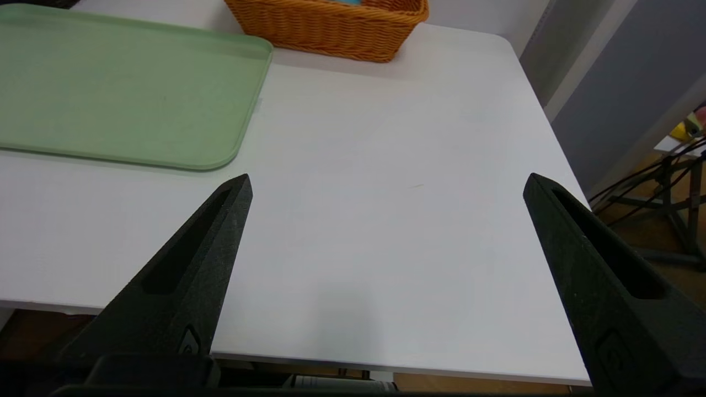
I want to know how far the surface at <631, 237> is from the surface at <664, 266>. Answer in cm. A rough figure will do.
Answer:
14 centimetres
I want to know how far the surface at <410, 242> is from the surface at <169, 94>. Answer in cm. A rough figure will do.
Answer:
34 centimetres
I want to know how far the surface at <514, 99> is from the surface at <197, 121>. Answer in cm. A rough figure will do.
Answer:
44 centimetres
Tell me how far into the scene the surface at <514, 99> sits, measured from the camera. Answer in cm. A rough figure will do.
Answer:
53 centimetres
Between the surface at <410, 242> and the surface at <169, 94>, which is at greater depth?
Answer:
The surface at <169, 94>
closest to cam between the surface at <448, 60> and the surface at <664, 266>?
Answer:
The surface at <448, 60>
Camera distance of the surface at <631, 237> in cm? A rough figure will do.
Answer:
141 centimetres
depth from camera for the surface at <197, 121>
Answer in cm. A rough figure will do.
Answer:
41 centimetres
